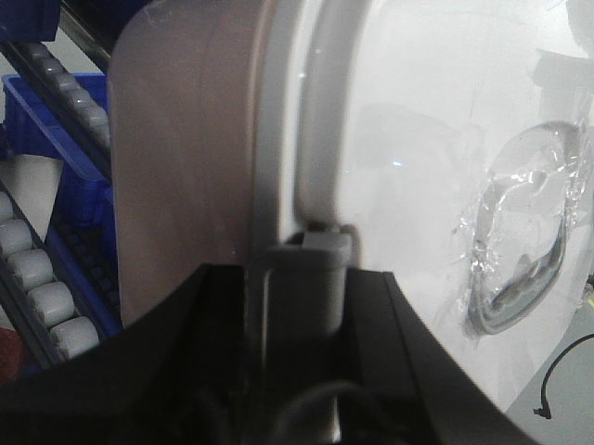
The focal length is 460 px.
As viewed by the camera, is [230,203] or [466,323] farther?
[466,323]

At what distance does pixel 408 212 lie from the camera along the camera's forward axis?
13.5 centimetres

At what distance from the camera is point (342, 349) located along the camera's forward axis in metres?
0.093

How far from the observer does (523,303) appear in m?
0.223

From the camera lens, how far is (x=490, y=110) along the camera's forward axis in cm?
15.3

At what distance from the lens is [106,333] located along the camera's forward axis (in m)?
0.351

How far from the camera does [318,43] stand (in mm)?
102

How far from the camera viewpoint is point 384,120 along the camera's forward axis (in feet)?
0.375

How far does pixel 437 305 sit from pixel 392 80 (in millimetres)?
98

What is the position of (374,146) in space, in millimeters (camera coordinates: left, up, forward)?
(-22, 14, 115)

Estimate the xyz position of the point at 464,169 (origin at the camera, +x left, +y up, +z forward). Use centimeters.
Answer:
(-6.0, 1.2, 15.5)

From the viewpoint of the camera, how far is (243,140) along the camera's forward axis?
0.107 meters

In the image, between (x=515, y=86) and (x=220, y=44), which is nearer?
(x=220, y=44)

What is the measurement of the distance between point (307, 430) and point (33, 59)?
57.1cm

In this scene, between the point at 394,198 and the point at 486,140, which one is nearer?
the point at 394,198

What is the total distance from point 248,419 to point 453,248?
0.102 m

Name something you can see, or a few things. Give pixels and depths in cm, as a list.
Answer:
- grey clip (320, 243): 10.2 cm
